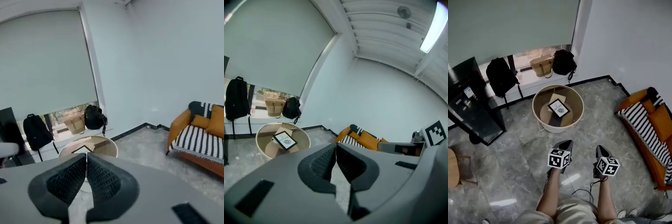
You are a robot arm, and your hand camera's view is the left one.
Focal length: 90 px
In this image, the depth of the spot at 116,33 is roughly 139 centimeters.
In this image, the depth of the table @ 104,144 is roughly 102 centimeters.
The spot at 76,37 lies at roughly 124 centimeters from the camera.
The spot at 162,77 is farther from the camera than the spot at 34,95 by 60 centimeters.
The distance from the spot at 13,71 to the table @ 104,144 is 175 centimeters.
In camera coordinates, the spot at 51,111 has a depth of 124 centimeters.
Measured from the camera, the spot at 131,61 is 166 centimeters away.
